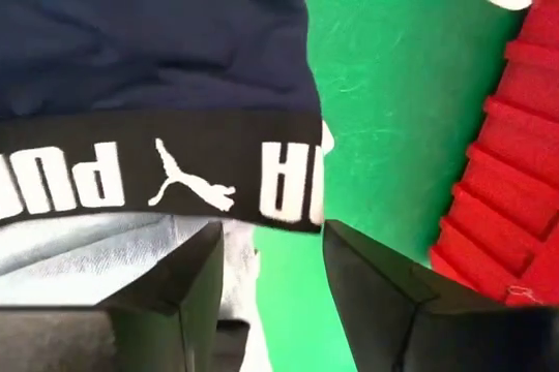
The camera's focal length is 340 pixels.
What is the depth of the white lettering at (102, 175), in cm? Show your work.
Actual size: about 1.8 cm
Endpoints: (75, 180), (120, 173)
Size in the image = sqrt((120 - 75)^2 + (180 - 173)^2) = 46 px
Distance from the camera = focal length * actual size / size in the image = 340 * 1.8 / 46 = 13.3 cm
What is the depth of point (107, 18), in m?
0.118
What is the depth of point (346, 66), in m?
0.165
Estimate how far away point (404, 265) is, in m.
0.074
